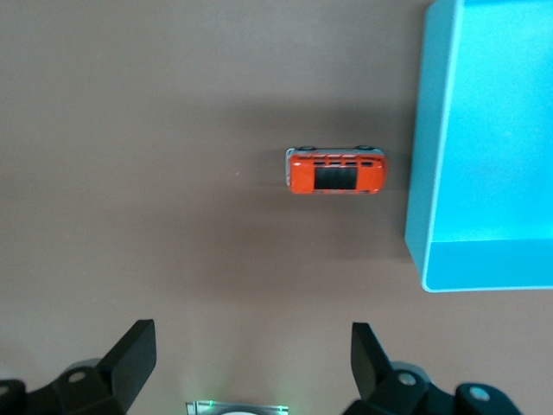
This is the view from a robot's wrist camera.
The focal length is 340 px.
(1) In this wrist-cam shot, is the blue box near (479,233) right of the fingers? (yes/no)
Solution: yes
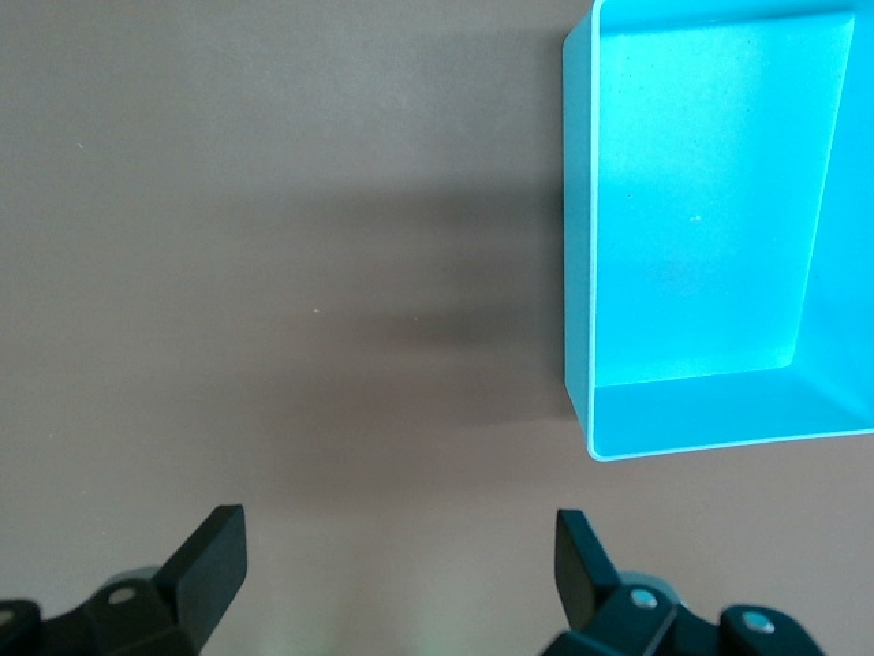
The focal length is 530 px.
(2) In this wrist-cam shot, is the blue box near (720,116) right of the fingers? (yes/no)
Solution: yes
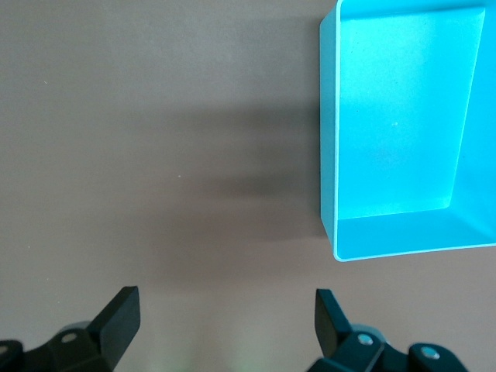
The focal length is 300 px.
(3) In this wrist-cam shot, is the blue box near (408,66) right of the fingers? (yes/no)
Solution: yes
